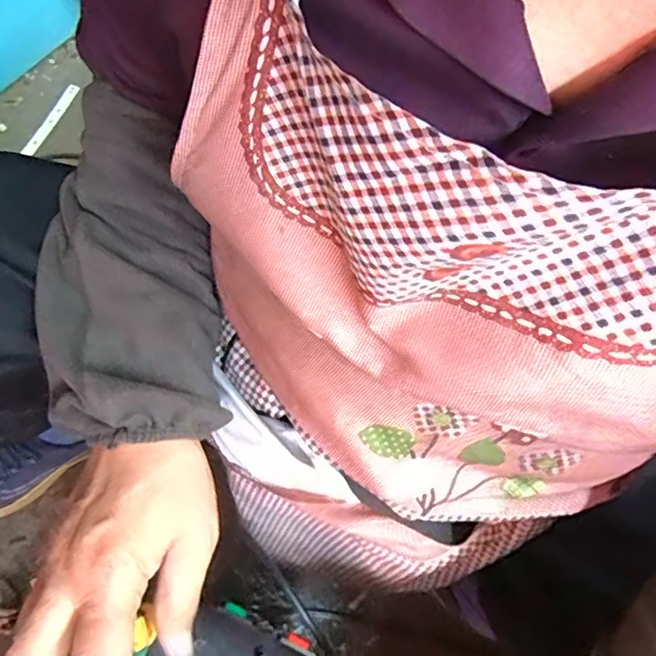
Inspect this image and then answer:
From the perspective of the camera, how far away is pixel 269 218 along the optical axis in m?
0.239

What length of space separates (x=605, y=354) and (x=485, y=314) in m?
0.042

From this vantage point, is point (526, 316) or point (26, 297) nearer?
point (526, 316)

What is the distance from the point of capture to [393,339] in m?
0.255

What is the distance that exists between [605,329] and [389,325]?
81mm

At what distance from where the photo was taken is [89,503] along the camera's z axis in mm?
309

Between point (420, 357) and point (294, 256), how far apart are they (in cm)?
6.9

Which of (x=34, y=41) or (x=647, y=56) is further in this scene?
(x=34, y=41)

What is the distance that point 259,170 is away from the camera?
0.739 ft

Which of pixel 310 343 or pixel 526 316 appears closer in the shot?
pixel 526 316

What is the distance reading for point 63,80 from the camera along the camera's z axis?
0.954 metres

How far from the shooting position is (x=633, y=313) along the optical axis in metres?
0.206

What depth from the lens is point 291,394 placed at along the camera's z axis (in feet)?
1.085

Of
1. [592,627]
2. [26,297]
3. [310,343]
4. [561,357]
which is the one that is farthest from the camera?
[592,627]

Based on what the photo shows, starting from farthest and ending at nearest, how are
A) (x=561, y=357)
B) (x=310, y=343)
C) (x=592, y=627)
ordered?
(x=592, y=627) > (x=310, y=343) > (x=561, y=357)

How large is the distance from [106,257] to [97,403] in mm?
85

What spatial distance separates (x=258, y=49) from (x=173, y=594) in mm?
280

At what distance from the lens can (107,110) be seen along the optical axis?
0.339 m

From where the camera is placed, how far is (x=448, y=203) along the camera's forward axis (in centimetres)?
16.3

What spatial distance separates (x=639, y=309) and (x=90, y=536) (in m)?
0.266

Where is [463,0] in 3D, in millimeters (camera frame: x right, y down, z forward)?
(40, -98, 162)

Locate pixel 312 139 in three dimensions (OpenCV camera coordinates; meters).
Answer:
(-0.006, -0.071, 0.206)

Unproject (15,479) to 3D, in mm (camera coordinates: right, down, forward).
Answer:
(-368, 176, 659)
